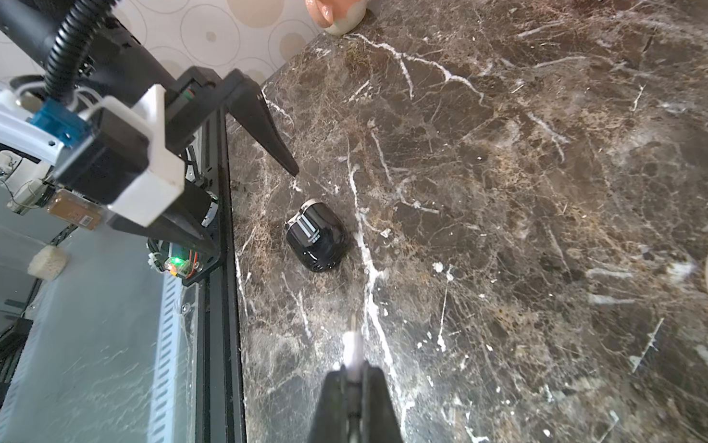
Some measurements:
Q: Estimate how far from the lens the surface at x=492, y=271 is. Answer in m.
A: Somewhere near 0.251 m.
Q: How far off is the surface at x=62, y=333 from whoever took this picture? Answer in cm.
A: Approximately 55.9 cm.
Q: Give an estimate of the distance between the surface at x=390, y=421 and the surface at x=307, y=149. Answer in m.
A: 0.400 m or so.
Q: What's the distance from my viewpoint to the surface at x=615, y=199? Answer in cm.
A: 22.9 cm, roughly.
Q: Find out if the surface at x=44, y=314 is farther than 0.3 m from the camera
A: yes
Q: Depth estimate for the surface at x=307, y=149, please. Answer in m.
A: Somewhere near 0.444 m.
